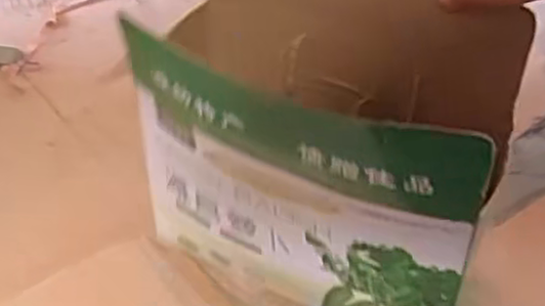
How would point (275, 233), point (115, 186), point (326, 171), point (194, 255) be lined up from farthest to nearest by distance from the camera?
point (115, 186) → point (194, 255) → point (275, 233) → point (326, 171)

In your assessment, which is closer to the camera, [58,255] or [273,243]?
[273,243]

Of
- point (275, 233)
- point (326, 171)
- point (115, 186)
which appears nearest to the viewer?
point (326, 171)

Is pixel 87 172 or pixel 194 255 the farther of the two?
pixel 87 172

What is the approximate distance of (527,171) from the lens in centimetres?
97.1

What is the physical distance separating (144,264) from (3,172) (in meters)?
0.272

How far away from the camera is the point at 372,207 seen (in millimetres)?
607

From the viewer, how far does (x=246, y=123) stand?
0.609 meters

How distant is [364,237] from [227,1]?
30.6cm

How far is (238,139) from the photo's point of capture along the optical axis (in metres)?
0.625

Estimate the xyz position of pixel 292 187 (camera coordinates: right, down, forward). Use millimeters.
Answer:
(17, 29, 635)

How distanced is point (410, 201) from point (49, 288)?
19.13 inches

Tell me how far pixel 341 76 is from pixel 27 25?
2.248ft

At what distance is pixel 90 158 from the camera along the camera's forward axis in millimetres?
1001

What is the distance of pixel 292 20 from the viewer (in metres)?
0.790

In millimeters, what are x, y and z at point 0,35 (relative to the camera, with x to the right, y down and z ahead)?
(-458, -198, 1215)

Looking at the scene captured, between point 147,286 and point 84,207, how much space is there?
161 mm

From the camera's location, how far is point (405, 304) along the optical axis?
704mm

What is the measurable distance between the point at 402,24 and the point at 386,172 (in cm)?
22.1

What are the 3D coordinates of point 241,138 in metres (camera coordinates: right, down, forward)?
(-0.027, -0.012, 0.623)

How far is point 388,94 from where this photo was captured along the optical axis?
774mm

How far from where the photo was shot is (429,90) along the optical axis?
74.6 cm

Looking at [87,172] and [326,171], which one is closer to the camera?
[326,171]
